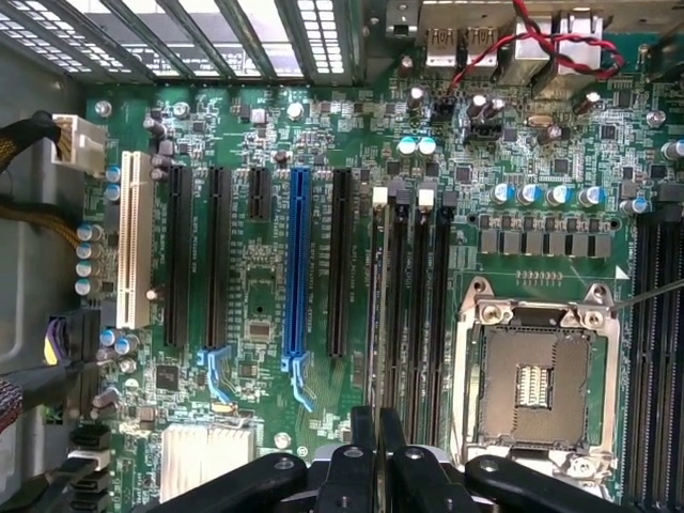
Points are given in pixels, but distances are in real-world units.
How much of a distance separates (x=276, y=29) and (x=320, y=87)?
0.051 metres

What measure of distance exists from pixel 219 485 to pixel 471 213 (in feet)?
0.538

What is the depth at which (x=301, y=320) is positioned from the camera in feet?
0.666

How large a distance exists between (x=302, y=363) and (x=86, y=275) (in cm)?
11.7

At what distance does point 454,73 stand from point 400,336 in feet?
0.417

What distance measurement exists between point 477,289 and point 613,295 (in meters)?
0.065

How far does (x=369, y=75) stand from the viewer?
20.6 cm

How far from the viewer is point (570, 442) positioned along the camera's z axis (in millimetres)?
200

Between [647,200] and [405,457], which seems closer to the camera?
[405,457]

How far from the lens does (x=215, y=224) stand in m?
0.207

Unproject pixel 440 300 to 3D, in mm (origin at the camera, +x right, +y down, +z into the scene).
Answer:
(48, 19, 203)

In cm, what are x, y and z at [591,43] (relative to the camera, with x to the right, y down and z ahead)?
(9.9, -8.7, 16.5)

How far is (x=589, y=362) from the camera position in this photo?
19.9 centimetres

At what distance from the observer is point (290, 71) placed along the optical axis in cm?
19.6

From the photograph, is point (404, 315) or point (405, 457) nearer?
point (405, 457)

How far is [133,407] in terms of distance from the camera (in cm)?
21.7

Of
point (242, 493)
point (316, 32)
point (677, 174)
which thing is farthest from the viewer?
point (677, 174)

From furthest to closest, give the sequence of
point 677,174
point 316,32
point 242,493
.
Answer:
point 677,174 → point 316,32 → point 242,493

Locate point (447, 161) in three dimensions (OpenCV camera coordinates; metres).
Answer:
(0.052, -0.049, 0.204)

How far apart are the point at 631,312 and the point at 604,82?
0.361 ft

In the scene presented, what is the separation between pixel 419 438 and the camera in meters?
0.205

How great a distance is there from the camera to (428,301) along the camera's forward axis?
20.4 centimetres

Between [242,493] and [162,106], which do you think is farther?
[162,106]
